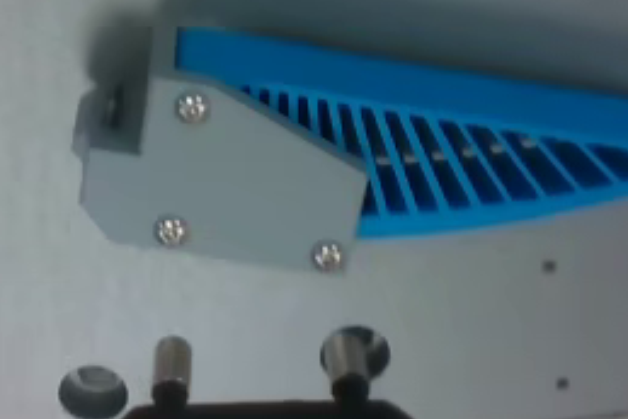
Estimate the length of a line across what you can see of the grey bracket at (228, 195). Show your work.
Physical size ≈ 6.8 cm
Endpoints: (90, 94), (329, 270)
Size in the image = √((329 − 90)² + (270 − 94)²) = 297 px
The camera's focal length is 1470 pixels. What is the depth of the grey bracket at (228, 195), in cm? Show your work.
Distance from the camera = focal length × physical size ÷ size in the image = 1470 × 6.8 ÷ 297 = 33.7 cm
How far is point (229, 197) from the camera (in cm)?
32.0
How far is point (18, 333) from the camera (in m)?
0.385
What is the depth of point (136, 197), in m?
0.320
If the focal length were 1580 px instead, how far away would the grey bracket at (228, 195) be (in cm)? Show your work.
Distance from the camera = focal length × physical size ÷ size in the image = 1580 × 6.8 ÷ 297 = 36.2 cm
